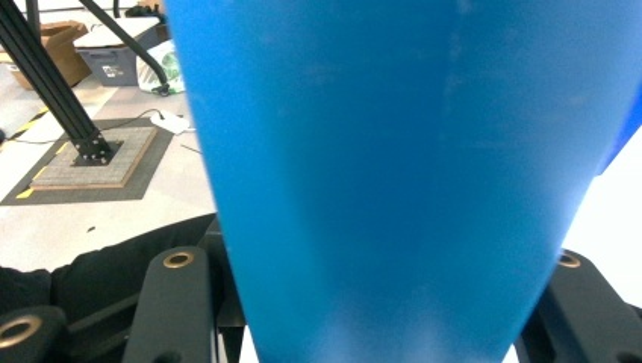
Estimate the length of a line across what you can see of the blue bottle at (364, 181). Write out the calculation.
Physical span ≈ 5.5 cm
Opposite edges: (211, 181), (589, 181)
Span in the image = 589 − 211 = 378 px
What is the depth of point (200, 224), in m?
0.503
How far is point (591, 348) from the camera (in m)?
0.053
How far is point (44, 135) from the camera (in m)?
1.634
